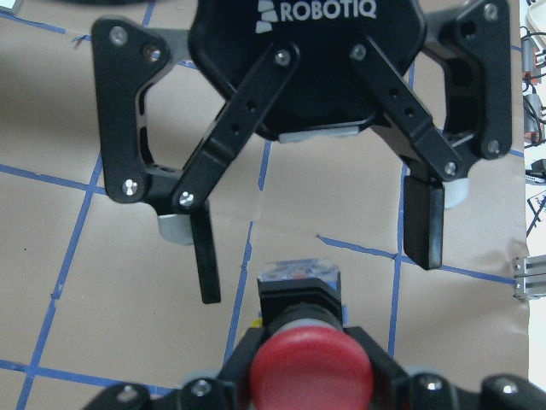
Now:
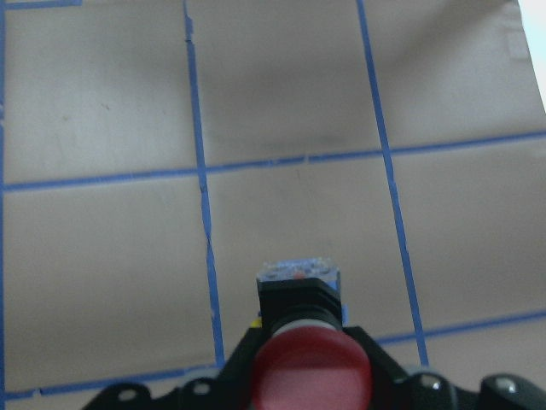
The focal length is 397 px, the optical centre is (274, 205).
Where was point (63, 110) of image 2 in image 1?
[114, 307]
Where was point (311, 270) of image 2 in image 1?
moved
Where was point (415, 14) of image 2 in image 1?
[442, 296]
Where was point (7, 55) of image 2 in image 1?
[81, 239]
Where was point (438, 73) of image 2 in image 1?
[448, 357]
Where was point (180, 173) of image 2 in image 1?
hidden
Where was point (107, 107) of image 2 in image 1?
[155, 314]
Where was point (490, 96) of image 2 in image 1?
hidden
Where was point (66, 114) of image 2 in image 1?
[116, 311]
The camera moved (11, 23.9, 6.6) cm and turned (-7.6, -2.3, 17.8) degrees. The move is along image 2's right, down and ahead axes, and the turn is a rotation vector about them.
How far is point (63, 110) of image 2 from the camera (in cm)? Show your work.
In image 1: (114, 307)
Lens distortion: small
With the camera's turn undone = (114, 307) rotated by (7.6, 2.3, -17.8) degrees = (166, 291)
Disparity in y = 291 − 110 = 181 px
Pixels from centre = 291 − 205 = 86 px
Depth = (focal length × move down − pixels from centre × move ahead) ÷ disparity = (397 × 23.9 − 86 × 6.6) ÷ 181 = (9488.3 − 567.6) ÷ 181 = 8920.7 ÷ 181 = 49.3 cm
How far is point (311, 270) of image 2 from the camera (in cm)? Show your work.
In image 1: it moved, so can't triangulate
Depth ≈ 17.6 cm
